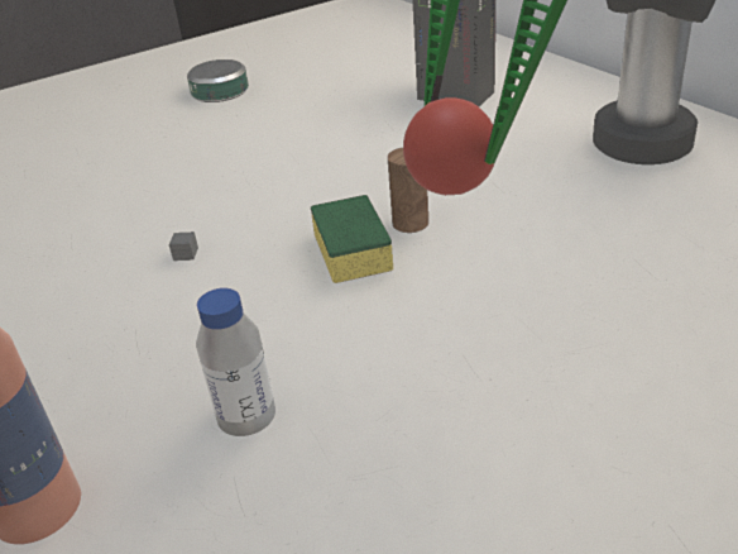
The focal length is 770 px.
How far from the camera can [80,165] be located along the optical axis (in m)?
0.970

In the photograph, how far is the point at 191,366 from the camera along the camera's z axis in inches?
25.41

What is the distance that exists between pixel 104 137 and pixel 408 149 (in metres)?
0.649

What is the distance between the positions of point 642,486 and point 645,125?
47.4 cm

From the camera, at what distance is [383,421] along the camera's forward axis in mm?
577

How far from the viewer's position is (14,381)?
46.2 cm

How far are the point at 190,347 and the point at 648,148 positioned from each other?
0.533 metres

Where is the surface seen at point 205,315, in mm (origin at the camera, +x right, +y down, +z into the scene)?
(-111, 26, 521)

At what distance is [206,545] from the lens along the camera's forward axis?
50.3 cm

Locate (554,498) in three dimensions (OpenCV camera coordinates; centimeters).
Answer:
(12.2, 14.7, 50.9)

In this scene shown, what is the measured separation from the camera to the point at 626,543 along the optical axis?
0.478 meters

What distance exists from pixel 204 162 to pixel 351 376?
43.8cm

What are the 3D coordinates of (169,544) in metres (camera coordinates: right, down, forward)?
(-0.130, 0.175, 0.506)

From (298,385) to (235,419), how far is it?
68mm

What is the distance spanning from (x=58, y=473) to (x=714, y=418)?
0.457 meters

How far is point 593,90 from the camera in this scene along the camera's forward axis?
1029mm

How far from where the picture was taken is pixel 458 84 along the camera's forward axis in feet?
3.286

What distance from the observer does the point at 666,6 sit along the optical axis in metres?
0.765
